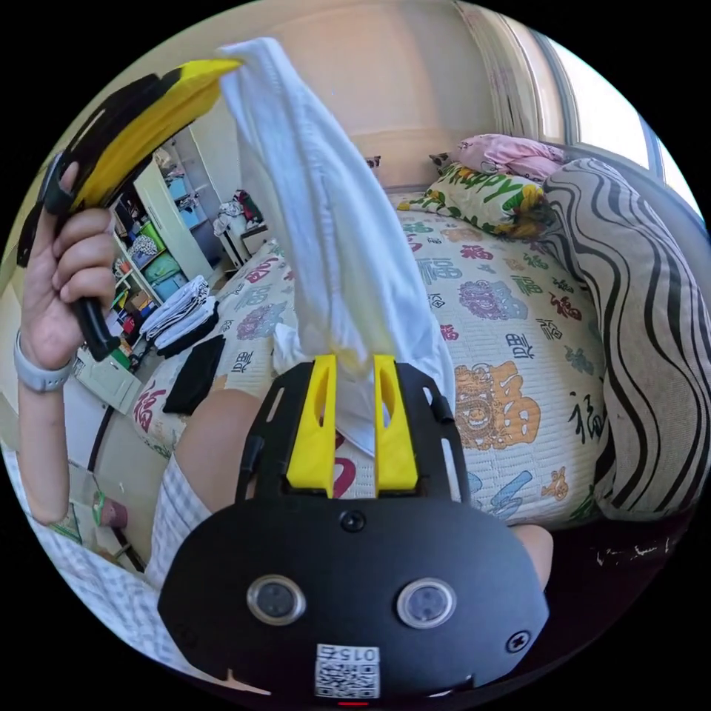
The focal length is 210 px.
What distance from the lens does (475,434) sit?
11.90 inches

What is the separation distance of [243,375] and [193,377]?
0.617ft

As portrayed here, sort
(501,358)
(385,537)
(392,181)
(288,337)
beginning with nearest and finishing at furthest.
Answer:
(385,537), (501,358), (288,337), (392,181)

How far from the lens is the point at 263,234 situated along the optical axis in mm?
1652

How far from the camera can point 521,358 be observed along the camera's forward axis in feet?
1.189

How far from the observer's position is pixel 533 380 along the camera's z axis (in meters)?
0.327

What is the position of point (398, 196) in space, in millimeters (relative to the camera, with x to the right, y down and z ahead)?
(345, -1343, 1384)

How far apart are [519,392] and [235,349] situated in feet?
2.434

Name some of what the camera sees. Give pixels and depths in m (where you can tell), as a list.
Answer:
- striped cushion (636,311)
- bed (518,355): 0.367 m

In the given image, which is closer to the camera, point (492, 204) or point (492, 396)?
point (492, 396)

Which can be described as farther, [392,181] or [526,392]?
[392,181]

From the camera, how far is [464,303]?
485 millimetres

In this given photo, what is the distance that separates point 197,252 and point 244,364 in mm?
2687

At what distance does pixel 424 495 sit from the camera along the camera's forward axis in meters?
0.054

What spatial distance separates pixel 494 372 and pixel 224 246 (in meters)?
2.642

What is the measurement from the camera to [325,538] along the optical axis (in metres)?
0.040

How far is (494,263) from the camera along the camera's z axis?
58.9 cm

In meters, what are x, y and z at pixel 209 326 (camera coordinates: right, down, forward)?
(-0.584, -0.135, 0.696)
